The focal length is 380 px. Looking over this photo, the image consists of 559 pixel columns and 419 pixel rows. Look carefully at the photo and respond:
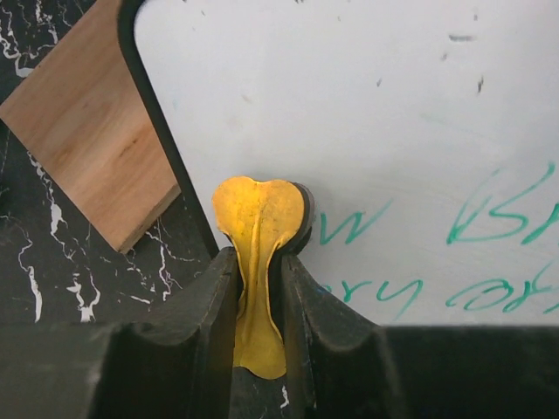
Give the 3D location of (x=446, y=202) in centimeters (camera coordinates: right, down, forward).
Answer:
(6.2, -0.2, 14.3)

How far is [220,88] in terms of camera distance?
0.421ft

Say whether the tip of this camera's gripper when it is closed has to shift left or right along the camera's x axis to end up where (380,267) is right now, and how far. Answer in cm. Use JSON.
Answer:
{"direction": "right", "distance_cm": 5.3}

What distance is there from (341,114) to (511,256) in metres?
0.093

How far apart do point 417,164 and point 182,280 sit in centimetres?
19.4

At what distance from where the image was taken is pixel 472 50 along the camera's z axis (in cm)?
10.9

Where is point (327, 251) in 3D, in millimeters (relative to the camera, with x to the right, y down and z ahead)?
(21, 19, 168)

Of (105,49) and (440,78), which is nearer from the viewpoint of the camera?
(440,78)

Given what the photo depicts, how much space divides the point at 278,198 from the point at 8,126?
352 millimetres

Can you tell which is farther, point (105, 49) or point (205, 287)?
point (105, 49)

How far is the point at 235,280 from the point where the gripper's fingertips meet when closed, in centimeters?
2.8

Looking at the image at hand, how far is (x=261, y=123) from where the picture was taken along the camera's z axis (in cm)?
13.4

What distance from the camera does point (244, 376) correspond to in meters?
0.240

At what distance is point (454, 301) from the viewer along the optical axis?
17.7cm

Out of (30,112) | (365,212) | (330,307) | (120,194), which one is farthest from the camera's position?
(30,112)

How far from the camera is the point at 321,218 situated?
0.156 metres

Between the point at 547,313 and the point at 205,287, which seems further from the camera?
the point at 547,313

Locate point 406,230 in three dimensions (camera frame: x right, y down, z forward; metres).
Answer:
(0.051, 0.009, 0.154)

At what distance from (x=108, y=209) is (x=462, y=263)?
249 mm

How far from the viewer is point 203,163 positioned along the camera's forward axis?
0.486 ft

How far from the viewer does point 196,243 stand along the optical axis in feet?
0.910

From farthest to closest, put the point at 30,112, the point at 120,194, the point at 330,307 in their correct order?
the point at 30,112 > the point at 120,194 > the point at 330,307

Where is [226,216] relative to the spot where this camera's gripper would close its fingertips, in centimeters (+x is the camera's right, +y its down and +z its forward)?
(-0.9, -1.7, -2.3)

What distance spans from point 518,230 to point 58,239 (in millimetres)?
323

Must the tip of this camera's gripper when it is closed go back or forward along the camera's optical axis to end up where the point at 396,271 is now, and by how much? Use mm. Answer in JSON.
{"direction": "forward", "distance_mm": 20}

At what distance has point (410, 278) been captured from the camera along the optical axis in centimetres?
17.1

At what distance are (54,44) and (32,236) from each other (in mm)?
213
